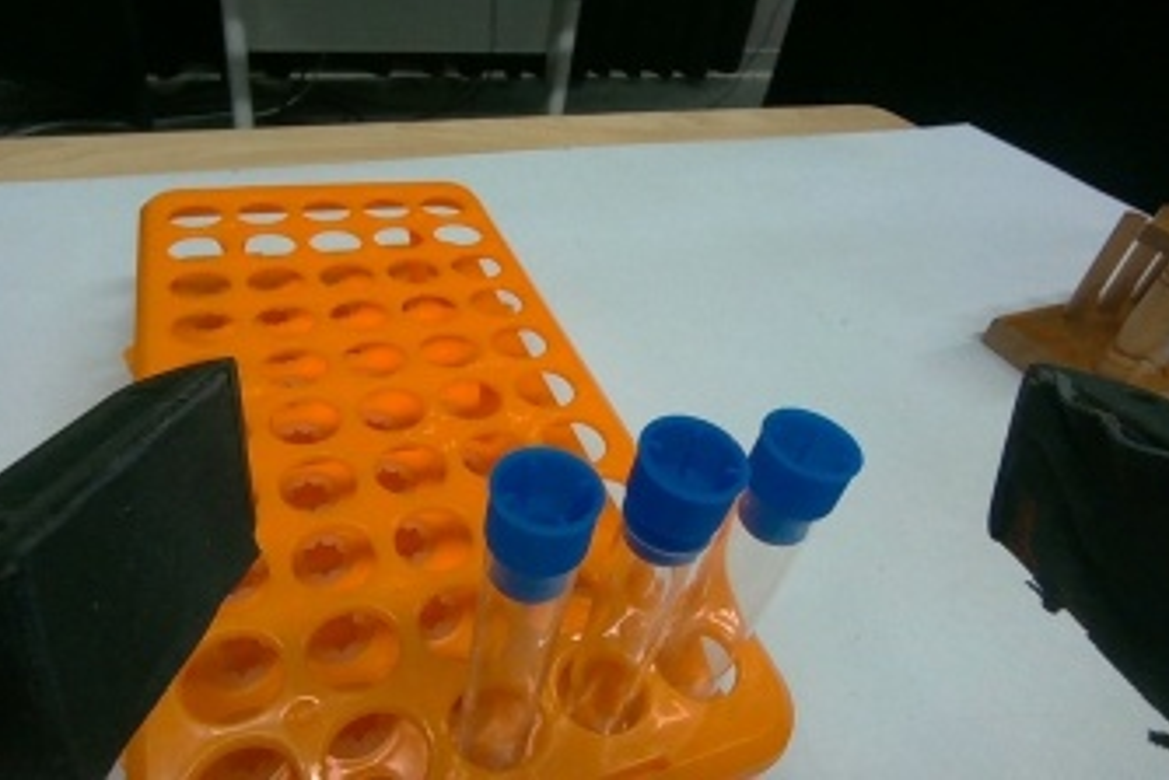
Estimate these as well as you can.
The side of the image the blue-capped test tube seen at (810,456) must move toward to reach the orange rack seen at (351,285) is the left.
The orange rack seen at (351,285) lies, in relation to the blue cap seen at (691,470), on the left side of it in the image.
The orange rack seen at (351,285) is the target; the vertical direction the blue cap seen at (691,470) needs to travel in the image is up.
